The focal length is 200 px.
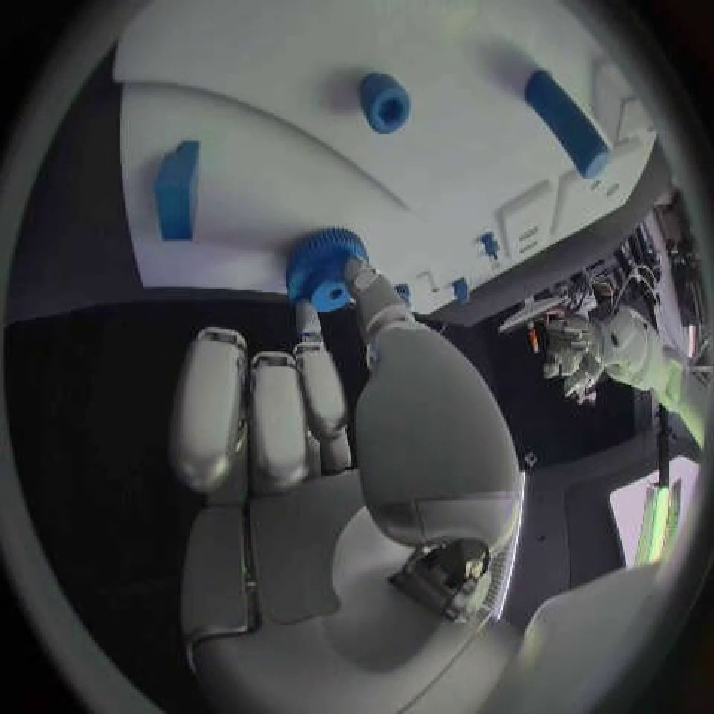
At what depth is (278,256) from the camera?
0.122 m

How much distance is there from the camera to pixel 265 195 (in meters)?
0.079

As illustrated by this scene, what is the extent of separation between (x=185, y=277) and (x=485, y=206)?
0.217 meters

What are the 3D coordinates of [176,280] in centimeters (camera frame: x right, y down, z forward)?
(-11.8, -4.1, 10.1)

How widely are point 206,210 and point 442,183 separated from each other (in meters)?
0.123

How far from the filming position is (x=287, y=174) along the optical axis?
73mm

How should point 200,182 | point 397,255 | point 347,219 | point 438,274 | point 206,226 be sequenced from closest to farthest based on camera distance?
point 200,182 → point 206,226 → point 347,219 → point 397,255 → point 438,274

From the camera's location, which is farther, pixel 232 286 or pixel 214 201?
pixel 232 286

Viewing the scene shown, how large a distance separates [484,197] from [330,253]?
0.112 meters

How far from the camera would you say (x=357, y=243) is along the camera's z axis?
0.121m

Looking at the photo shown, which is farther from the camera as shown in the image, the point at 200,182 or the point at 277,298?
the point at 277,298

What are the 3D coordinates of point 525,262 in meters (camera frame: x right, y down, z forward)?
(0.266, -0.115, 0.225)

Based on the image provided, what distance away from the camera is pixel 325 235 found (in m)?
0.114

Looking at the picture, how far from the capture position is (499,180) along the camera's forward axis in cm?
8.9

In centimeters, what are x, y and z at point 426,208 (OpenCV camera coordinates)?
(4.7, -7.4, 10.8)

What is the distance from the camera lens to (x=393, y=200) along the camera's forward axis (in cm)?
10.2

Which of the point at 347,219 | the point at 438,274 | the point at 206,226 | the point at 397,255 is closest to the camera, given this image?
the point at 206,226

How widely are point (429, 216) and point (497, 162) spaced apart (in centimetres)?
5.3

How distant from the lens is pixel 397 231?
0.130 m

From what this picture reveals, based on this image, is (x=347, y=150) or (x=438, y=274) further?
(x=438, y=274)

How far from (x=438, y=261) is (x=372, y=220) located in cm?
9.8

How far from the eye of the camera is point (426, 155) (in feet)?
0.228

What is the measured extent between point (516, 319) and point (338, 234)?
1.621m
